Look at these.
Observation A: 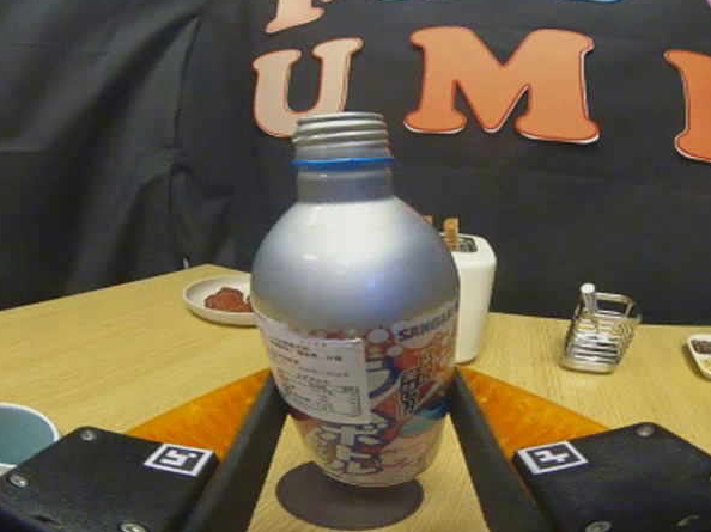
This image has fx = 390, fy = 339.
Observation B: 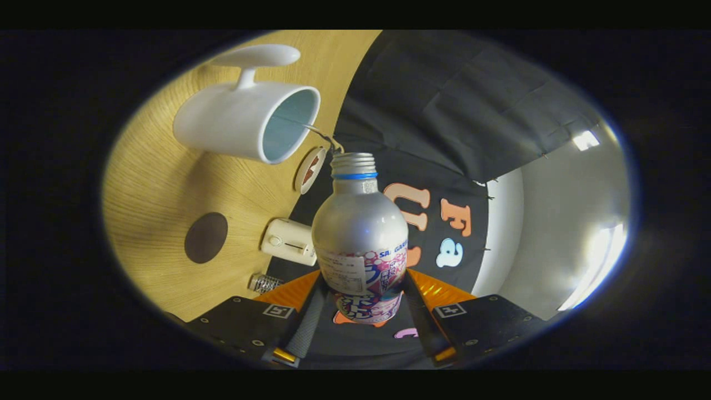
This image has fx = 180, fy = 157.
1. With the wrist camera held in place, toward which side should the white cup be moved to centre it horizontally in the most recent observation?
right
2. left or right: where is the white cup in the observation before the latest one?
right
